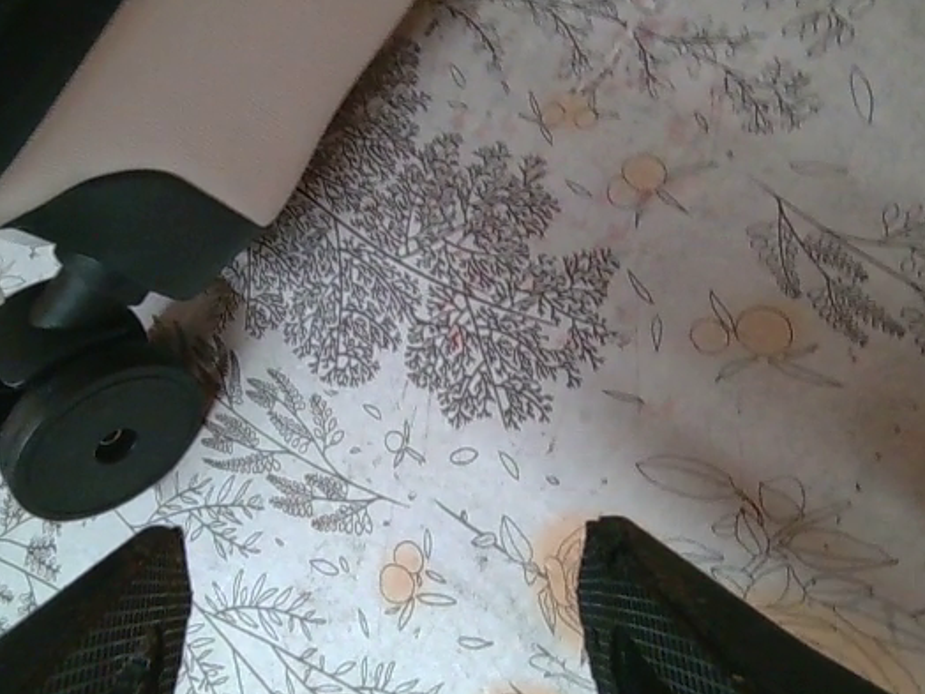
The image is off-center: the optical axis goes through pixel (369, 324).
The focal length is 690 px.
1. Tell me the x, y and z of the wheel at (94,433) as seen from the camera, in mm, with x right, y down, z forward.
[-74, 29, 185]
